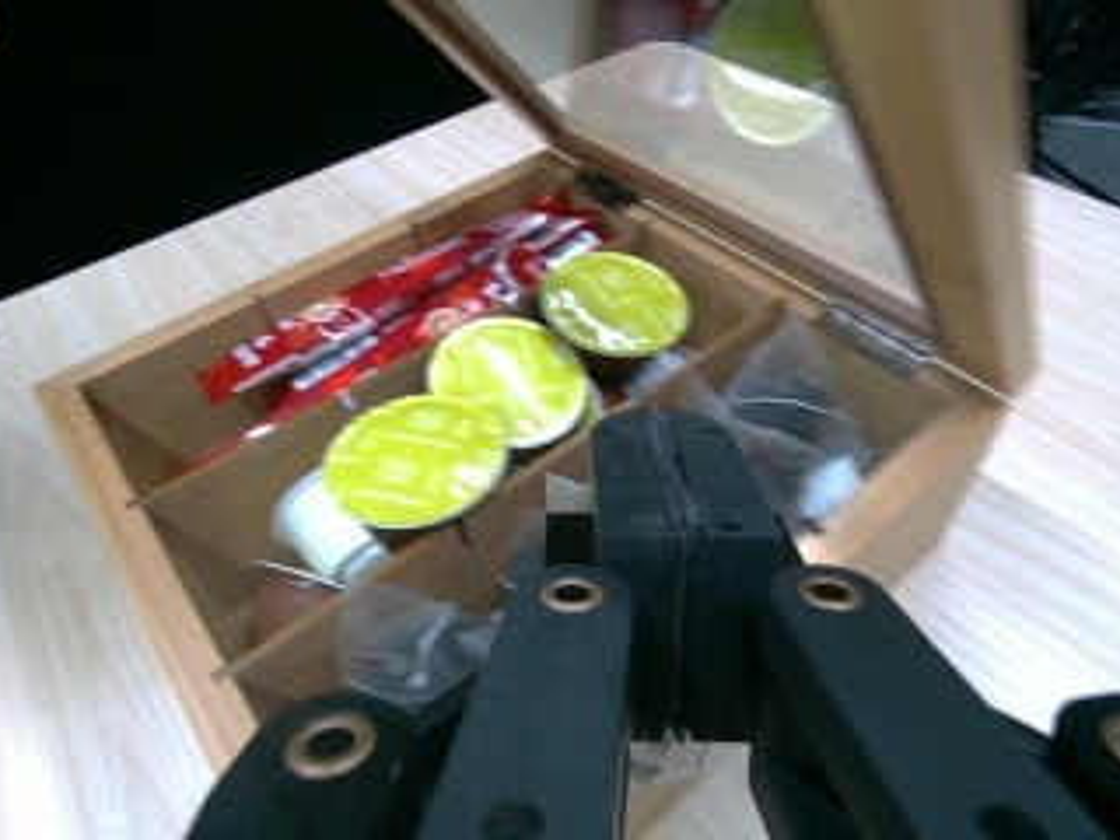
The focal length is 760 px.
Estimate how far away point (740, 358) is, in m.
0.261
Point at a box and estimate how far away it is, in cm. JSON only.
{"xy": [827, 236], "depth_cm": 22.8}
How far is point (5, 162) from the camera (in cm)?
73.4
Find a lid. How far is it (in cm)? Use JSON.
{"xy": [414, 456], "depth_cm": 22.0}
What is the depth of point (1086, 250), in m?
0.402
